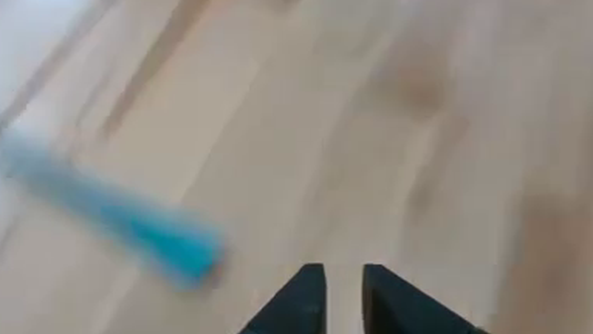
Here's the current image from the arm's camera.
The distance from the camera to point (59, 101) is 23.8 centimeters.
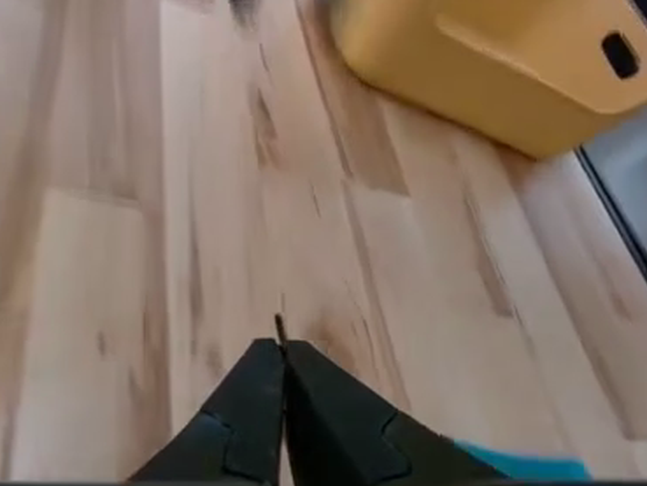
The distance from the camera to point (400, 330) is 24.2 centimeters.
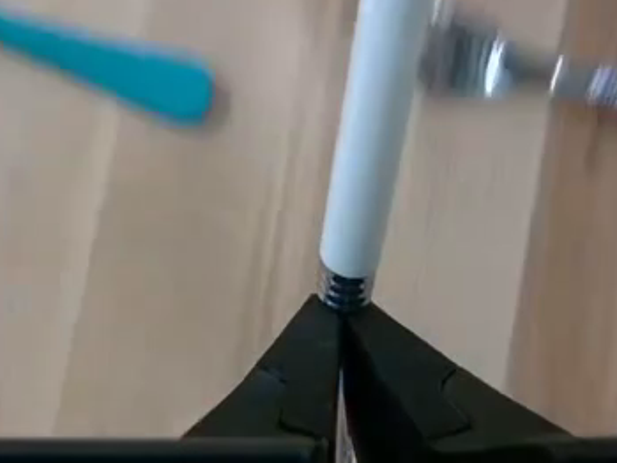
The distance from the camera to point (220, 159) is 17.5 centimeters.
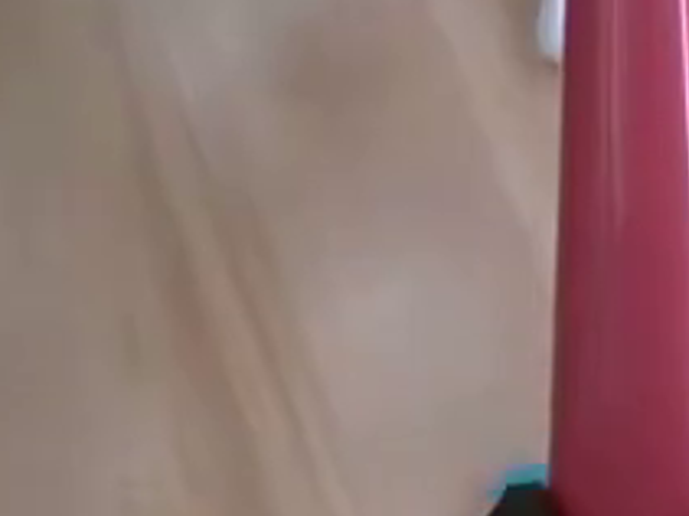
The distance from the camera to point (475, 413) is 18.6 centimeters.
